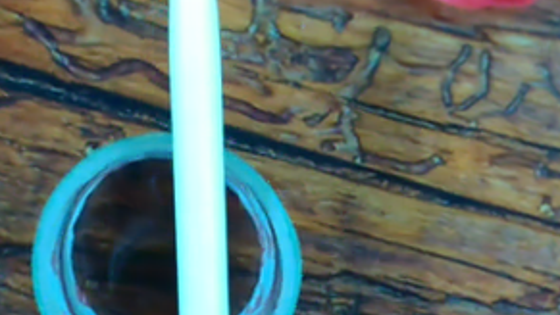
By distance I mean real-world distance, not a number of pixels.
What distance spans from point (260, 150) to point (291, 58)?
0.121ft

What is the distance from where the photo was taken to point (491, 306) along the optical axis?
34.3 cm

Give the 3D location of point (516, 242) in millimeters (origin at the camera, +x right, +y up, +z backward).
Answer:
(92, -34, -345)

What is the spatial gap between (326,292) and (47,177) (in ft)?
0.378

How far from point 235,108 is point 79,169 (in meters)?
0.084

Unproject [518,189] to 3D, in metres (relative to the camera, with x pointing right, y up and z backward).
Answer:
(0.092, -0.013, -0.346)

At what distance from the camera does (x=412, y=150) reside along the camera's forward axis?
0.341 m

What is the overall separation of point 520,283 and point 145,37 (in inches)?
6.81

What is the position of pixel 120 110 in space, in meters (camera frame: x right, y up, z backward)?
(-0.060, 0.018, -0.326)

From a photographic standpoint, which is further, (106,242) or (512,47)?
(512,47)

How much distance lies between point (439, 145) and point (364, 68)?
0.041 metres

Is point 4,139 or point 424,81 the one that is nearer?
point 4,139

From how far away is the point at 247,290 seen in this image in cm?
32.9

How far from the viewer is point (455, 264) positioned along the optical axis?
0.341 m

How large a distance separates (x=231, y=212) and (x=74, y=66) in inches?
3.18

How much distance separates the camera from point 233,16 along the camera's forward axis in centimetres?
33.4

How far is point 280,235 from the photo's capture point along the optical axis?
0.903ft

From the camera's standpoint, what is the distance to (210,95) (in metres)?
0.171

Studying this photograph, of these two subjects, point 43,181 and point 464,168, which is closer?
point 43,181

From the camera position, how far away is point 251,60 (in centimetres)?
33.4

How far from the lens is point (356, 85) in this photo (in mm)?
339
